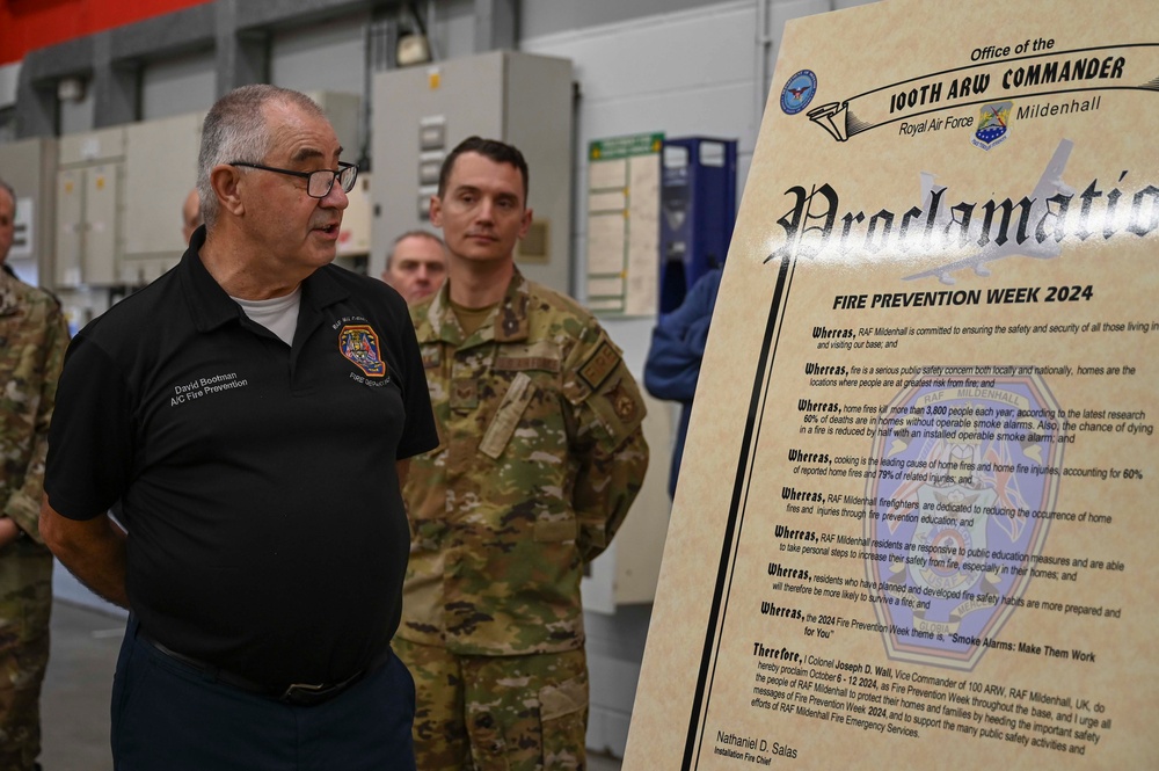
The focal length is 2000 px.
- depth from camera for the camouflage uniform jacket near <517, 473>
Measure in feet.
- Maybe 10.8 ft.
- The eyeglasses — how long is it, in feet?
- My estimate is 0.5 ft.
- How far is the black polo shirt near <249, 467> located from the eyeglasses near <316, 177>, in feet?
- Roughly 1.3 ft.
- Not the length, the width: how wide is the black polo shirt near <249, 467>, in feet?
- 1.9 ft or so.
